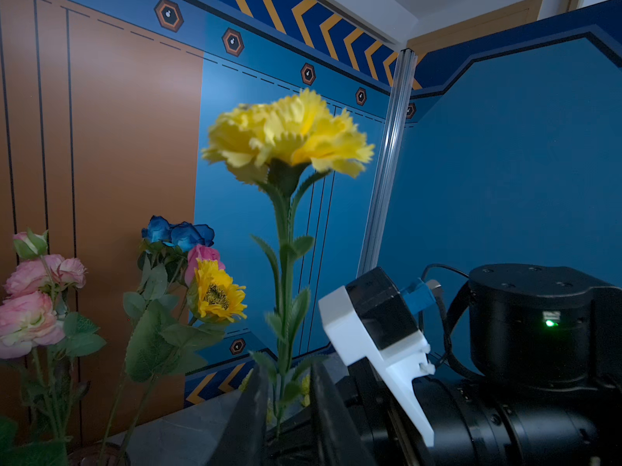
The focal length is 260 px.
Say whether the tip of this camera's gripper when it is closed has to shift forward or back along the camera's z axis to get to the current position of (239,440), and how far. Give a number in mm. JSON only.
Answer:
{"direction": "back", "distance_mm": 34}

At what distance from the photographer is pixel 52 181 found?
15.31 inches

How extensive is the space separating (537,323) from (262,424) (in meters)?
0.16

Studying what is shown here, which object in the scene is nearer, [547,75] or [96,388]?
[96,388]

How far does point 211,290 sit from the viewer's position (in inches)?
12.12

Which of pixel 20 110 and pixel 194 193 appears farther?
pixel 194 193

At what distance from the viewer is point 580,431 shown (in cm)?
17.1

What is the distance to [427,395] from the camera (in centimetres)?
18.6

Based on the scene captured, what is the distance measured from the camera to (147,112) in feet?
1.46

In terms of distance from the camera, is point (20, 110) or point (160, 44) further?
point (160, 44)

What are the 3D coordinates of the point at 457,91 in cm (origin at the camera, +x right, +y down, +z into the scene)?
(37.8, -34.7, 71.1)

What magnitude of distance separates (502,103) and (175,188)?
0.75 meters

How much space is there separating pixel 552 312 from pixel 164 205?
55.8cm

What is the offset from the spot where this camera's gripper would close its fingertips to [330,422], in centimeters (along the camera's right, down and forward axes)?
(1.3, -0.1, -2.5)

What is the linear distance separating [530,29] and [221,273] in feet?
2.60

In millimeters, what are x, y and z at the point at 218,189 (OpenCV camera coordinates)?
(-207, -91, 561)

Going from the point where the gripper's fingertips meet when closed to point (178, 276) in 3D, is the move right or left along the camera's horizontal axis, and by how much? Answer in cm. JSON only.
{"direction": "left", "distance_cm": 19.0}

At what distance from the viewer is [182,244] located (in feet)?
1.19

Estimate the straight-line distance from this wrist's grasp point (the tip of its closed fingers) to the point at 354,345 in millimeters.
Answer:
57

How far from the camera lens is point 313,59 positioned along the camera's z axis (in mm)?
627

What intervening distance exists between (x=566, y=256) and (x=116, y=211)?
0.88 meters

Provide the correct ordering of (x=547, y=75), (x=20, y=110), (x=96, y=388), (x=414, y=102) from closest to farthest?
(x=20, y=110), (x=96, y=388), (x=547, y=75), (x=414, y=102)

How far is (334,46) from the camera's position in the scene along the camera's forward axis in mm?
654

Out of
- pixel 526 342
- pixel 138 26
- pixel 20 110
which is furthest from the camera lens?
pixel 138 26

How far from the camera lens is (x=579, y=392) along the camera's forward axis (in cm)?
16.4

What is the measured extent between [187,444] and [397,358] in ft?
2.03

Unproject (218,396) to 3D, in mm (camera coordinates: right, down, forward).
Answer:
(-254, 417, 698)
